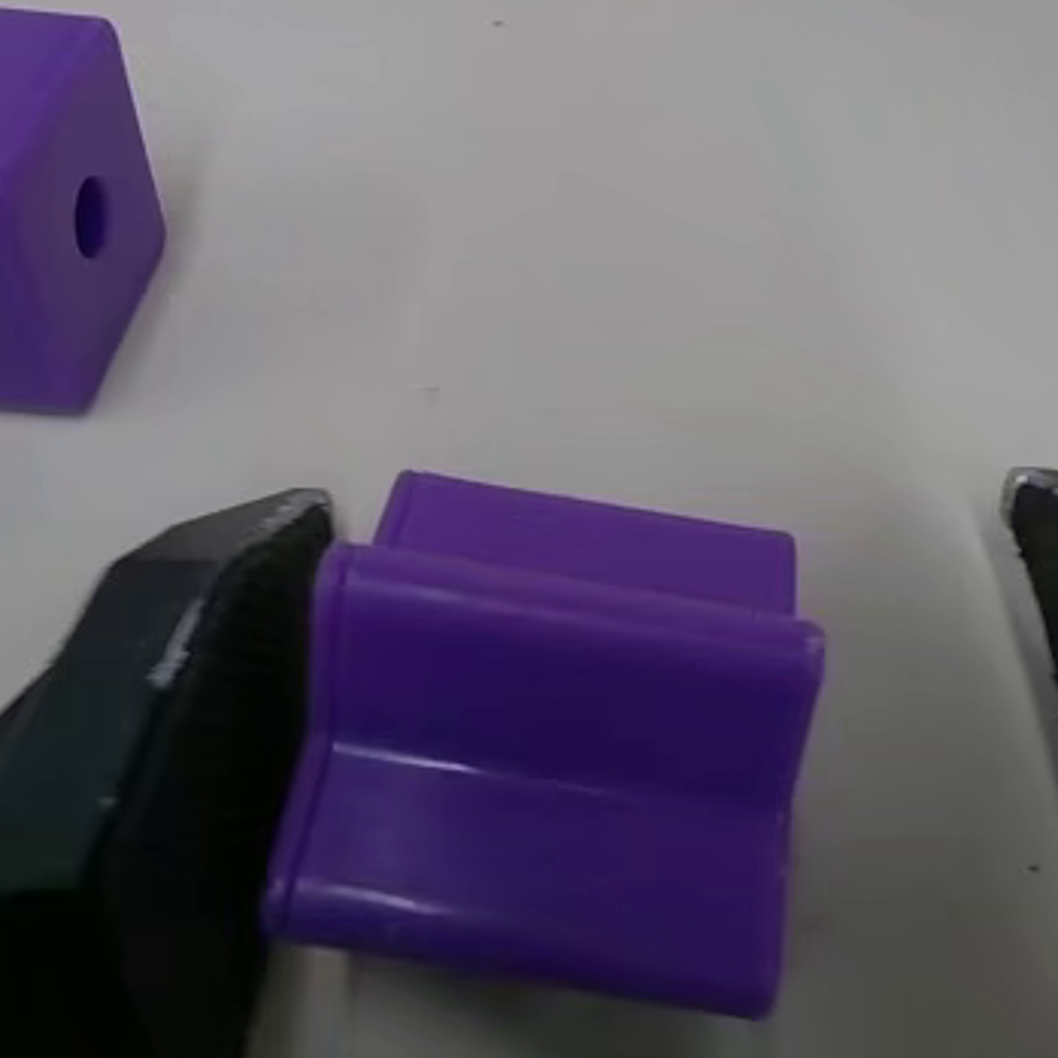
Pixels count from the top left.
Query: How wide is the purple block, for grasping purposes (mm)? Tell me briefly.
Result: Roughly 31 millimeters.
